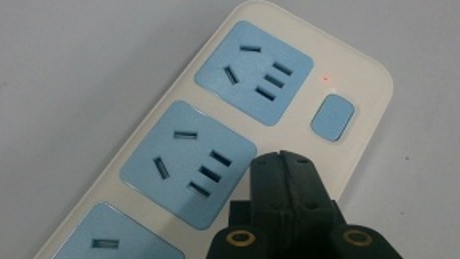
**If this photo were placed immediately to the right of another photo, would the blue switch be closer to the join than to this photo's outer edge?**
No

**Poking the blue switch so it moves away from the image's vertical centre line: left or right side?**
Left

